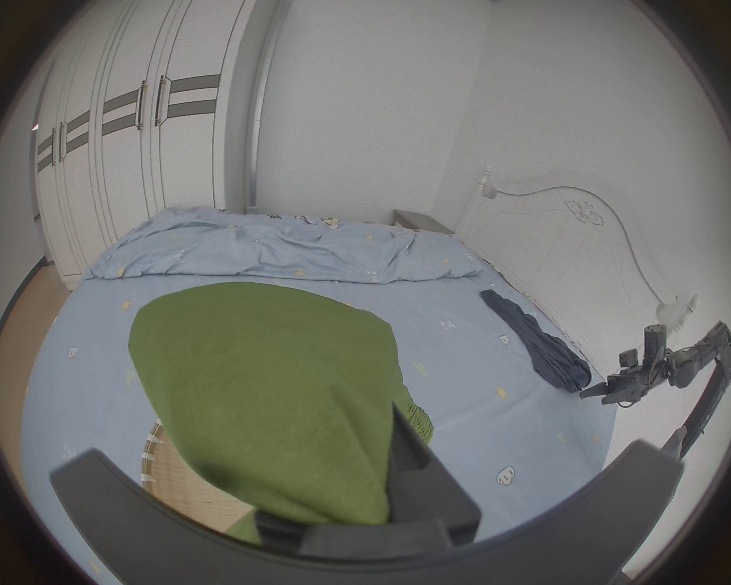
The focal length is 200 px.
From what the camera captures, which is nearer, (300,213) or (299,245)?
(299,245)

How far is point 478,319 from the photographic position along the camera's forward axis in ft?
2.073

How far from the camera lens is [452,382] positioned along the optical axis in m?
0.404

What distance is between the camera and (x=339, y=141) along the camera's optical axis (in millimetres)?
1189

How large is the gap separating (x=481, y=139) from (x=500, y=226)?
738 millimetres

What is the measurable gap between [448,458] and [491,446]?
0.359ft

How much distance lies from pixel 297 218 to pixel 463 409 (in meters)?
0.989

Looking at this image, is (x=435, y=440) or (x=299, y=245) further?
(x=299, y=245)

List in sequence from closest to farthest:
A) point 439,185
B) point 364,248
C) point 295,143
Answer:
1. point 364,248
2. point 295,143
3. point 439,185

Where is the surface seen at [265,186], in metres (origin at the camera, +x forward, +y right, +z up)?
(1.229, -0.712, 0.769)

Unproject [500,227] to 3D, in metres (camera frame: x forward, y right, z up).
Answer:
(1.071, 0.858, 0.414)

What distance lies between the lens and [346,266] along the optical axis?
24.89 inches

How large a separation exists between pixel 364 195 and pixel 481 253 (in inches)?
39.19

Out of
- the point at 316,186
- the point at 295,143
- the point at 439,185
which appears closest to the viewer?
the point at 295,143

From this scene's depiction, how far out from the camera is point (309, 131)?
1087 millimetres

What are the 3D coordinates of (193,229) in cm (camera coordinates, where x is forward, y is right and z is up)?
(53.6, -59.8, 22.1)

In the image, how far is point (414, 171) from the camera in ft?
4.885

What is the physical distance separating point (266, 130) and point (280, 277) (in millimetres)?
1179

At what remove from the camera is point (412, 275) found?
722mm

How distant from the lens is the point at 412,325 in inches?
20.85

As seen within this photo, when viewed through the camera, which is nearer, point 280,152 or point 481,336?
point 481,336

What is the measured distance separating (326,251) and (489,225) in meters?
1.125

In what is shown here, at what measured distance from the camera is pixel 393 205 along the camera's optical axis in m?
1.635
